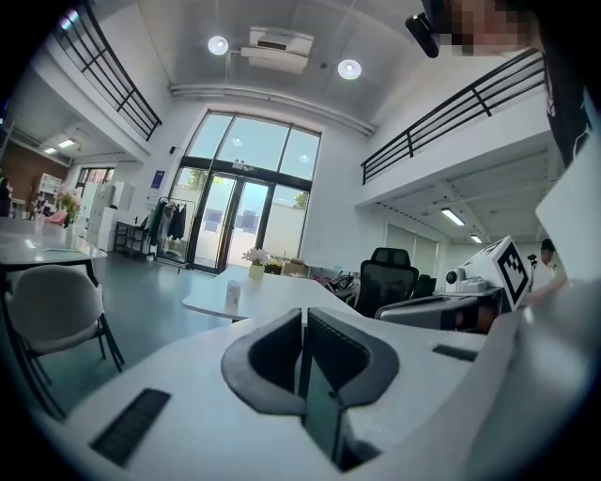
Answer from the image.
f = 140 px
<question>Okay, how far behind pixel (223, 269) does pixel (416, 231) sit, in feet?</question>
<answer>3.4 ft</answer>
<question>Please report the distance between the lens and pixel (414, 143). In feet, please.</question>
<answer>6.5 ft</answer>
<question>Can you estimate how far pixel (252, 185) is from pixel (325, 209), in feet?</question>
<answer>6.3 ft</answer>
